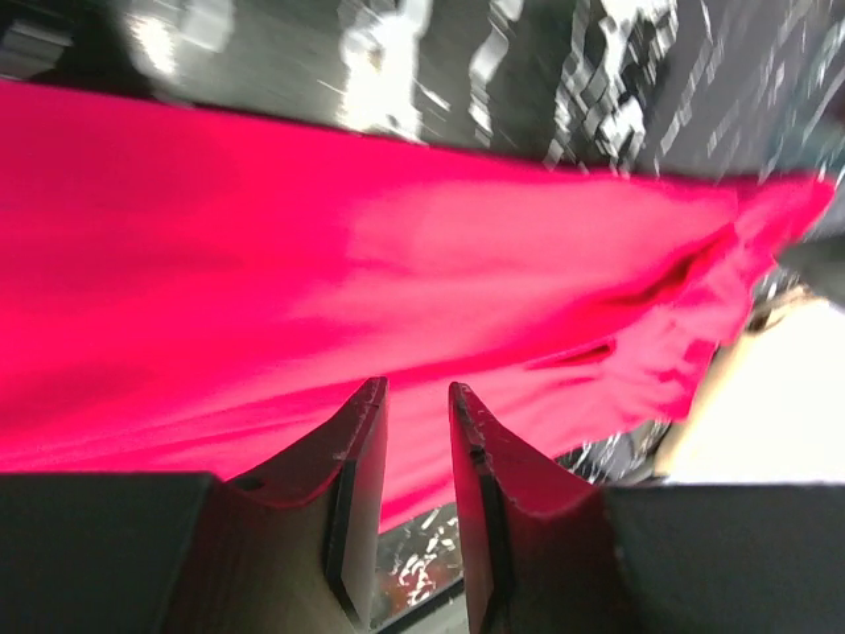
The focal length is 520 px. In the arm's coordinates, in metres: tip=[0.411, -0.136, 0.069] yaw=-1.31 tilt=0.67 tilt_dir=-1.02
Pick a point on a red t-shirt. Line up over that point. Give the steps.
Red t-shirt: at (398, 225)
Spot straight below the gripper: (332, 302)
Offset right in the picture ~ 0.028 m
Offset up in the picture ~ 0.022 m
Picture right, in the arm's axes = (cos(yaw), sin(yaw)) = (cos(-1.31), sin(-1.31)) = (0.258, -0.966)
Picture up, in the arm's axes = (-sin(yaw), cos(yaw)) = (0.966, 0.258)
Move = offset right * picture right + offset up * picture up = 0.028 * (0.258, -0.966) + 0.022 * (0.966, 0.258) = (0.028, -0.021) m
Goal = tip + move = (0.411, -0.136) + (0.028, -0.021) = (0.439, -0.157) m
Distance to move = sqrt(0.028**2 + (-0.021)**2) = 0.035 m
Lined up before the move (within 0.02 m)? 0.035 >= 0.02, so no
